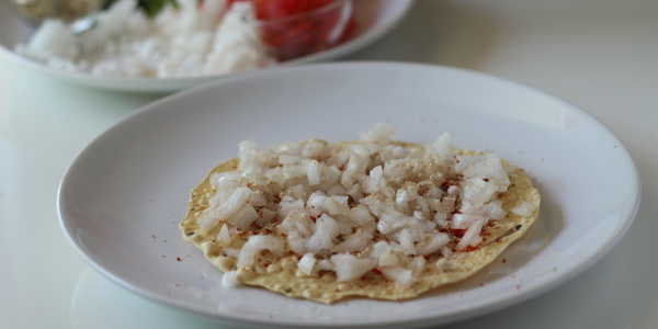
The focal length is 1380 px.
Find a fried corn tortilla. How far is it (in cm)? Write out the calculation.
Location: (371, 281)
Edges: (206, 258), (525, 231)
Apparent size = sqrt((525 - 206)^2 + (258 - 231)^2) = 320 px
Real size ≈ 13.3 cm
Depth = focal length * real size / apparent size = 1380 * 13.3 / 320 = 57.4 cm
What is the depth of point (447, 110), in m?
0.715
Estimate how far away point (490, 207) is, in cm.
60.8
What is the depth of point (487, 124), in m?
0.699
